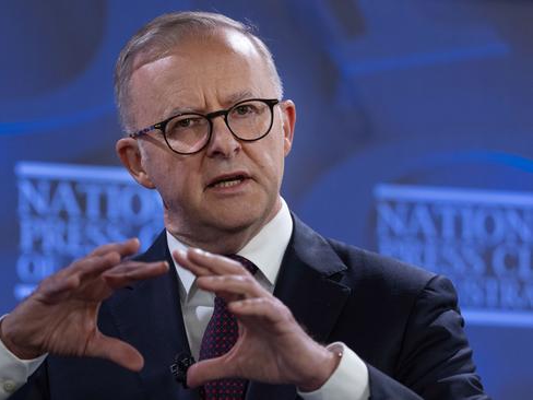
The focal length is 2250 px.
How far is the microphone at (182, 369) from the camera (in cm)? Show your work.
Opposite edges: (190, 355), (182, 386)
True size across the view: about 6.4 cm
Size in the image = sqrt((190 - 182)^2 + (386 - 355)^2) = 32 px
Distance from the camera = focal length * true size / size in the image = 2250 * 6.4 / 32 = 450.0 cm
